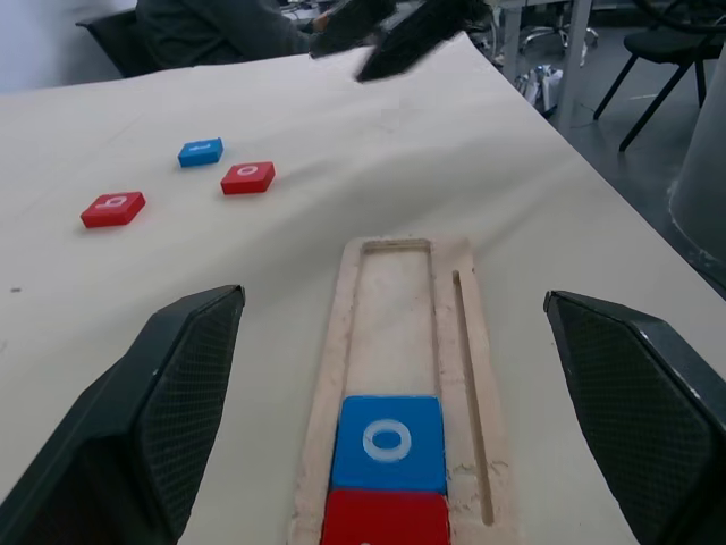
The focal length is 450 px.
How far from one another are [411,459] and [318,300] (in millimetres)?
89

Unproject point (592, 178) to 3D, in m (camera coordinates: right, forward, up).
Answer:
(0.131, 0.251, 0.054)

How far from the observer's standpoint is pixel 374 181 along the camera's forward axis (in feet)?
0.909

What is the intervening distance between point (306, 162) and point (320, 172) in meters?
0.021

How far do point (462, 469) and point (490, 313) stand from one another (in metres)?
0.069

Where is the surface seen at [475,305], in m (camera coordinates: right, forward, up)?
(0.042, 0.166, -0.012)

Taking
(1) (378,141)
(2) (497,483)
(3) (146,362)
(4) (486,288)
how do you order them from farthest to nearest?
1. (1) (378,141)
2. (4) (486,288)
3. (2) (497,483)
4. (3) (146,362)

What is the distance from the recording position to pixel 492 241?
21.1 cm

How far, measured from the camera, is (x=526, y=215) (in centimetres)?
22.7

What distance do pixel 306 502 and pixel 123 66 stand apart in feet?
3.379

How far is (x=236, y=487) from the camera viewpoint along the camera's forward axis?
0.411ft

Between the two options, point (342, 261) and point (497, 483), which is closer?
point (497, 483)

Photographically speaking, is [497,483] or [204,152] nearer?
[497,483]

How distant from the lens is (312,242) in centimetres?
22.9

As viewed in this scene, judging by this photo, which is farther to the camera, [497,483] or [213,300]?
[497,483]

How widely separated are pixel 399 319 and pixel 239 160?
222 millimetres

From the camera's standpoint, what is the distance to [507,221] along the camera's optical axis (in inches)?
8.83

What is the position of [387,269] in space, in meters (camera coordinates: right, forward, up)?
(0.011, 0.195, 0.002)

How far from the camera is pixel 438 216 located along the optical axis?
0.236 metres

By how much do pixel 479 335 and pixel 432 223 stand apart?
0.297ft

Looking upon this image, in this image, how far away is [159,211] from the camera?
283 millimetres

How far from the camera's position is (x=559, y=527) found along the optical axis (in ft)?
0.347

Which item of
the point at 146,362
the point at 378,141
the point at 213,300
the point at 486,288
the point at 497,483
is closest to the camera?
the point at 146,362
